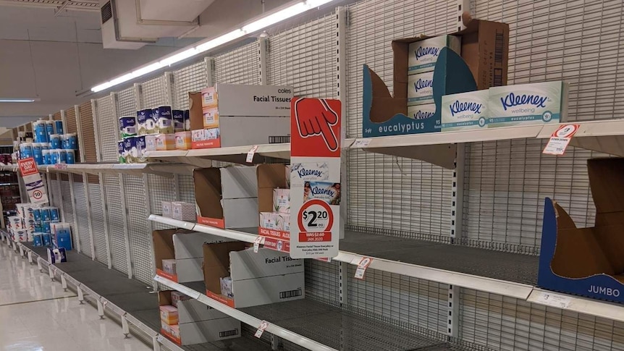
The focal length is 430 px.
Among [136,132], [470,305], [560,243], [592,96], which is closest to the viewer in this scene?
[560,243]

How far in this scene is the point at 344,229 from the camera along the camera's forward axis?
93.4 inches

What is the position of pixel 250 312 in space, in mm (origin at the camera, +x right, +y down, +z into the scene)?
(-360, 795, 2479)

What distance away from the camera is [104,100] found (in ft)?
17.5

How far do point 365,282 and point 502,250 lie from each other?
83 centimetres

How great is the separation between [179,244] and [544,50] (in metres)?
2.57

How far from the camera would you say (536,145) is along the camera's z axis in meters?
1.63

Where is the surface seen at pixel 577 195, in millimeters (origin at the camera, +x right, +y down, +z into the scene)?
(954, 73, 1533)

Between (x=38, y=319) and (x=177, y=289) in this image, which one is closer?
(x=177, y=289)

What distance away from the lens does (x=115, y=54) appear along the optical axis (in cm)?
1153

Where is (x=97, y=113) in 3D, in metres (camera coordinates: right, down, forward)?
(-2.78, -0.81, 5.52)

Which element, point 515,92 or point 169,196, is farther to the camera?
point 169,196

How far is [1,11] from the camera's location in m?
7.99

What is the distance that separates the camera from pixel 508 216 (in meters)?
1.73

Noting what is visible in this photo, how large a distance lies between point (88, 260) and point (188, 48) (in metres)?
4.06

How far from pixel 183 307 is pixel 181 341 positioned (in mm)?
248

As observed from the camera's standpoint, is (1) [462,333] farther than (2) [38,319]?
No

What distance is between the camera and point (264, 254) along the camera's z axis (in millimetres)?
2613

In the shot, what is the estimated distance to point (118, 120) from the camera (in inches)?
196

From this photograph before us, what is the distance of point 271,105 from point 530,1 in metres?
1.47

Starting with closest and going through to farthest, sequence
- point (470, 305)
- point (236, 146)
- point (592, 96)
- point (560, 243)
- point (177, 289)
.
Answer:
point (560, 243) → point (592, 96) → point (470, 305) → point (236, 146) → point (177, 289)

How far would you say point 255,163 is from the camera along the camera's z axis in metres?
3.01

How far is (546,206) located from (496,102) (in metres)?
0.32
